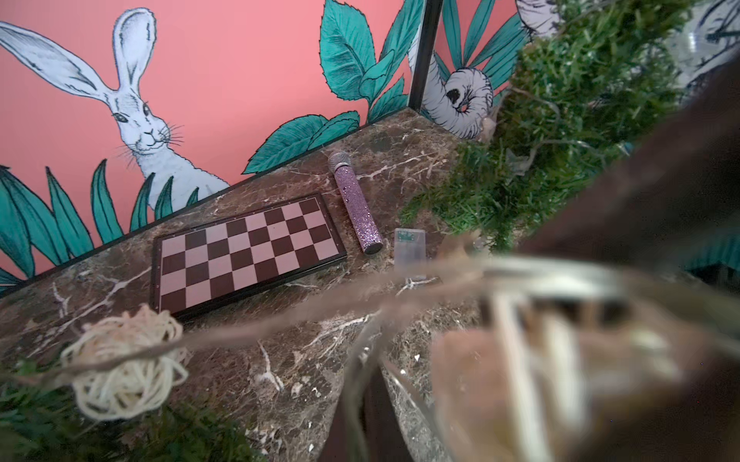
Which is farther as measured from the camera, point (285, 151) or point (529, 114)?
point (285, 151)

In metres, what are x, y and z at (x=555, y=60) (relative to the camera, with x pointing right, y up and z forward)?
(0.136, 0.109, 0.183)

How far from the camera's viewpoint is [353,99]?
2.207 ft

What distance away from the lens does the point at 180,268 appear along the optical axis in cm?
39.0

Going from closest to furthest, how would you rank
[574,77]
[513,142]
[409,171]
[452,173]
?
[574,77]
[513,142]
[452,173]
[409,171]

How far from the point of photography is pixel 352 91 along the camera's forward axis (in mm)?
656

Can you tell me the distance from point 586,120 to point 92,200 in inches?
26.05

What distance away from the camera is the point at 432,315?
1.286ft

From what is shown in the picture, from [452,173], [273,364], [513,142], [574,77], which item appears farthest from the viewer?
[273,364]

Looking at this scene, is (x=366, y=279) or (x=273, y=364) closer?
(x=273, y=364)

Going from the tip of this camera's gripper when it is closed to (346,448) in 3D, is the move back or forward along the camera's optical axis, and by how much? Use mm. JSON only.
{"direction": "back", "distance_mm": 37}

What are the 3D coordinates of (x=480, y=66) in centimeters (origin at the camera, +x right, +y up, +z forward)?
(28.7, 36.4, 63.6)

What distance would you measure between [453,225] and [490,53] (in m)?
0.535

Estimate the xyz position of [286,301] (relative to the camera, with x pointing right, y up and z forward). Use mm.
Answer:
(-117, -110, 396)

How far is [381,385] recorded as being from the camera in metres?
0.078

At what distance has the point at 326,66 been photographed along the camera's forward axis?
1.873 feet

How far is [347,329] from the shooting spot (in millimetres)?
373

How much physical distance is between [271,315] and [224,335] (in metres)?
0.064

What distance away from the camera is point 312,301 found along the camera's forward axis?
1.290 ft

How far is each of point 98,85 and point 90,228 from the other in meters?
0.230

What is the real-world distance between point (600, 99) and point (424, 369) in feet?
1.068

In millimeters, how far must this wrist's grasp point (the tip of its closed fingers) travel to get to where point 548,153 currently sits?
232

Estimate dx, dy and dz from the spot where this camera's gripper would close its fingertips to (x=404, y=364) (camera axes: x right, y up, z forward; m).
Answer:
(0.056, -0.126, 0.254)

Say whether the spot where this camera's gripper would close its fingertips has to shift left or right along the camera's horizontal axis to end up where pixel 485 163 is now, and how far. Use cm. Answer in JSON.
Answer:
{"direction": "right", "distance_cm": 11.1}

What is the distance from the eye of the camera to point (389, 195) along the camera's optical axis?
546mm

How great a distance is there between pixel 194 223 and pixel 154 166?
111 mm

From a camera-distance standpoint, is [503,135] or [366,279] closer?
[503,135]
